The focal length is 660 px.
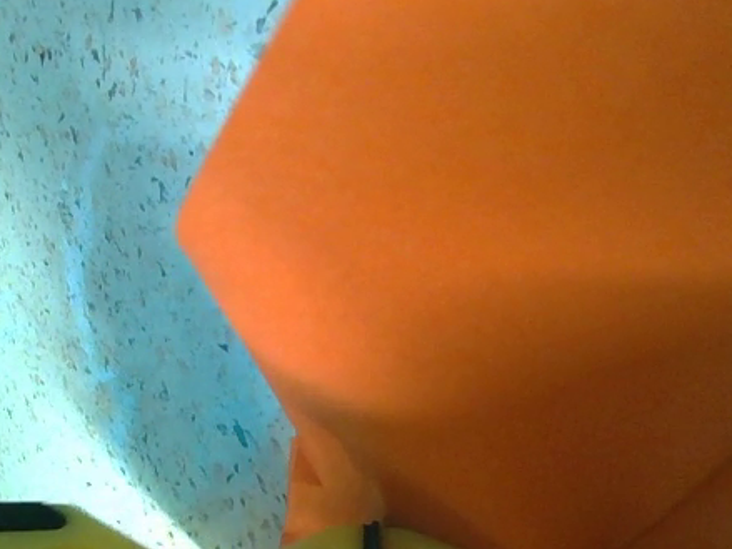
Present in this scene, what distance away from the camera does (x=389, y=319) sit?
0.078 m

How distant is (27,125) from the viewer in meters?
0.156

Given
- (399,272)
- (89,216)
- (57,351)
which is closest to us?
(399,272)

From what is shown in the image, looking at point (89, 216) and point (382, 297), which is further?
point (89, 216)

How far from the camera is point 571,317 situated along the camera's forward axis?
62 millimetres

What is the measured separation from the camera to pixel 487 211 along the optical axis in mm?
66

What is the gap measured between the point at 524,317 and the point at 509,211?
0.011 m

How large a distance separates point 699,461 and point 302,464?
61 mm

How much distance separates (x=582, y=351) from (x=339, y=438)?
1.61 inches

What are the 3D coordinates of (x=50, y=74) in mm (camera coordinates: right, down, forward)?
(-67, -42, 140)

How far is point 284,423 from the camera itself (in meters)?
0.105

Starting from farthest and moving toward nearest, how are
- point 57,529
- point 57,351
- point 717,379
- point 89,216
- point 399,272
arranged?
point 57,351, point 89,216, point 57,529, point 399,272, point 717,379

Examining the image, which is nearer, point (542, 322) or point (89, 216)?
point (542, 322)

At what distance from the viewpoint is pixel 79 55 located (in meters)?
0.129

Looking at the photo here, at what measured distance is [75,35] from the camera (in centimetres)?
12.8

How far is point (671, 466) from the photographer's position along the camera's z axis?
0.059 meters

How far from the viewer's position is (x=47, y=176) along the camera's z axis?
0.505 ft

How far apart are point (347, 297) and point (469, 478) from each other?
2.6 centimetres

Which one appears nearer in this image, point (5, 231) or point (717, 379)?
point (717, 379)

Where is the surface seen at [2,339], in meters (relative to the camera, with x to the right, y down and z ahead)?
(-0.120, 0.022, 0.214)

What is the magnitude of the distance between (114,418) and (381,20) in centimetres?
12.4

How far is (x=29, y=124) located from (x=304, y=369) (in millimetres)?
106

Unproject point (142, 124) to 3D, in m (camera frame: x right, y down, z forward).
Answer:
(-0.039, -0.026, 0.117)
